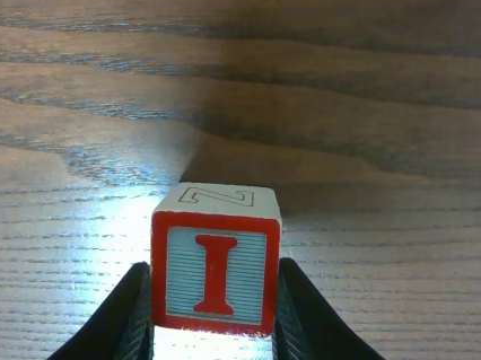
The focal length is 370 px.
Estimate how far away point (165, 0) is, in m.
0.103
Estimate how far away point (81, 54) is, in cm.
10.9
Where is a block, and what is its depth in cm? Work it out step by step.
Location: (216, 220)
Endpoints: (152, 254), (278, 263)
Size in pixels = √((278 - 152)² + (263 - 254)²) = 126 px
Physical size ≈ 2.9 cm
Distance from the camera = focal length × physical size / size in pixels = 370 × 2.9 / 126 = 8.5 cm
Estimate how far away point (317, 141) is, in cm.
10.8
